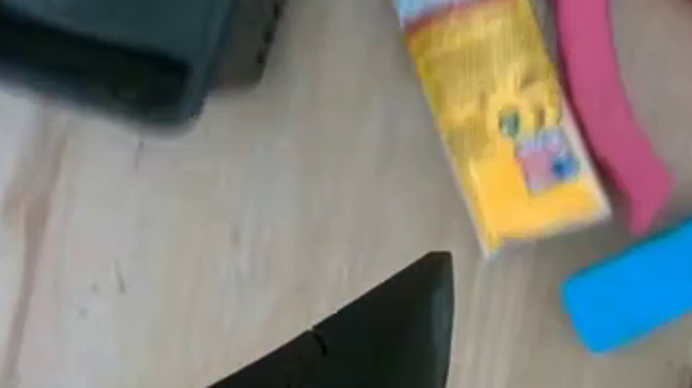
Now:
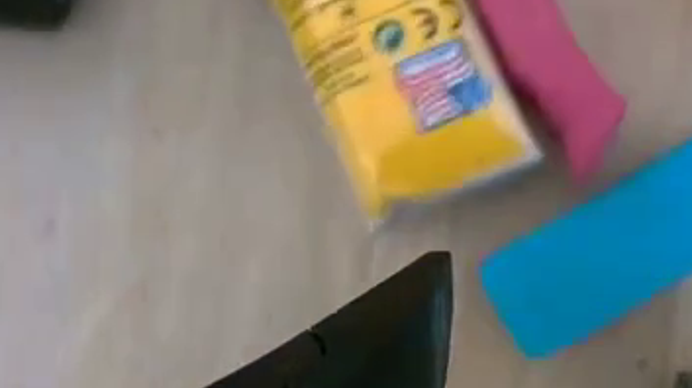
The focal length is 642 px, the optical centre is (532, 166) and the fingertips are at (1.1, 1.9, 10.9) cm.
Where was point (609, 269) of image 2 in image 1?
[654, 295]
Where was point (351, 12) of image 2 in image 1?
[484, 104]
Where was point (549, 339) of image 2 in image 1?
[607, 340]
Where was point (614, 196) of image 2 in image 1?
[662, 243]
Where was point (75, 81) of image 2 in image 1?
[256, 130]
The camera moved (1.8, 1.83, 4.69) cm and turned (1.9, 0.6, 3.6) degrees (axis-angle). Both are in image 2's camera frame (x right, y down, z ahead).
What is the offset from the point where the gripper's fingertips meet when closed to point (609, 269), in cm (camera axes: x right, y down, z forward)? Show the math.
In image 1: (654, 295)
Lens distortion: small
Corrected for the turn = (654, 295) rotated by (-1.9, -0.6, -3.6) degrees = (656, 309)
Disparity in x = 656 - 609 = 47 px
Pixels from centre = 656 - 532 = 124 px
Depth = (focal length · move right - pixels from centre · move ahead) / disparity = (642 · 1.8 - 124 · 4.69) / 47 = (1155.6 - 581.56) / 47 = 574.04 / 47 = 12.2 cm
Right of the camera = (x - centre x) · depth / focal length = (609 - 532) · 12.2 / 642 = 1.5 cm
Down from the camera = (y - centre y) · depth / focal length = (269 - 166) · 12.2 / 642 = 2.0 cm
From the fingertips = (right, down, depth) - fingertips = (1.5, 2.0, 12.2) - (1.1, 1.9, 10.9) = (0.4, 0.1, 1.3) cm
Between the fingers? maybe
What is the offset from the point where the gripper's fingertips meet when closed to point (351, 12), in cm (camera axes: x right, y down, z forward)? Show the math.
In image 1: (484, 104)
Lens distortion: small
Corrected for the turn = (484, 104) rotated by (-1.9, -0.6, -3.6) degrees = (474, 129)
Disparity in x = 474 - 351 = 123 px
Pixels from centre = 474 - 532 = -58 px
Depth = (focal length · move right - pixels from centre · move ahead) / disparity = (642 · 1.8 - (-58) · 4.69) / 123 = (1155.6 - (-272.02)) / 123 = 1427.62 / 123 = 11.6 cm
Right of the camera = (x - centre x) · depth / focal length = (351 - 532) · 11.6 / 642 = -3.3 cm
Down from the camera = (y - centre y) · depth / focal length = (12 - 166) · 11.6 / 642 = -2.8 cm
From the fingertips = (right, down, depth) - fingertips = (-3.3, -2.8, 11.6) - (1.1, 1.9, 10.9) = (-4.4, -4.7, 0.7) cm
Between the fingers? no
